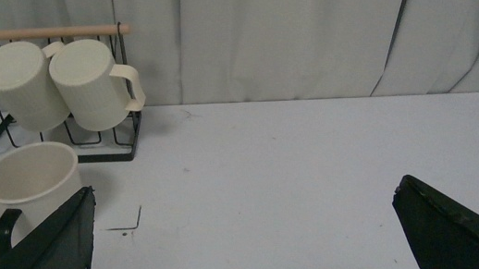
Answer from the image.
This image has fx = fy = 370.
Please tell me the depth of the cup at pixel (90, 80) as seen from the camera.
41.9 cm
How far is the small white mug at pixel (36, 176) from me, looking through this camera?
42.8 cm
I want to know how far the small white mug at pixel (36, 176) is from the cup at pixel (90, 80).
12.9 cm
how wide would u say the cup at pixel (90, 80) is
8.7 cm
